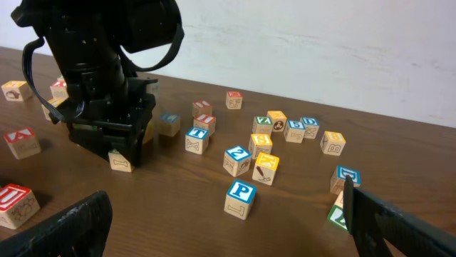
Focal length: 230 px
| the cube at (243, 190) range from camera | 27.8cm |
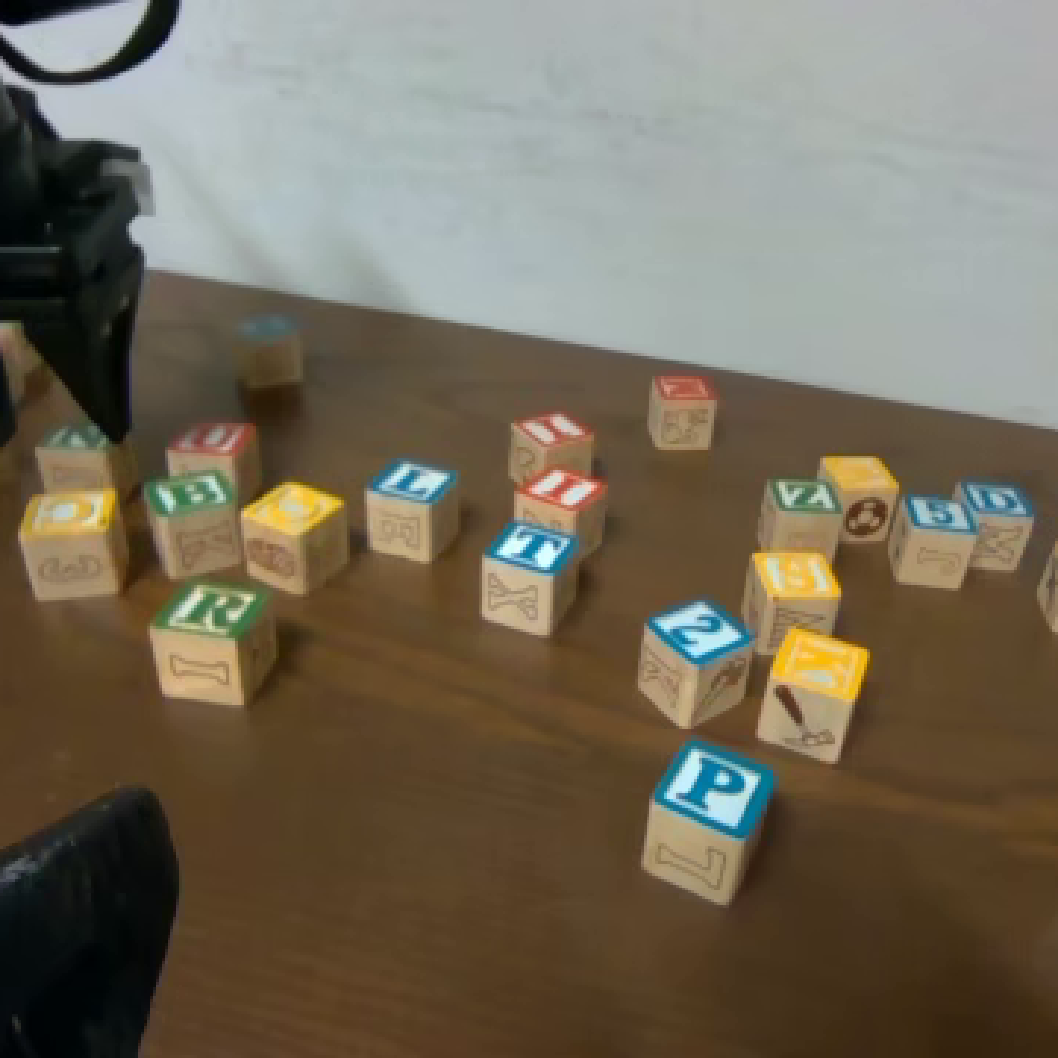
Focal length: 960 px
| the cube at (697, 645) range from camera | 33.3cm |
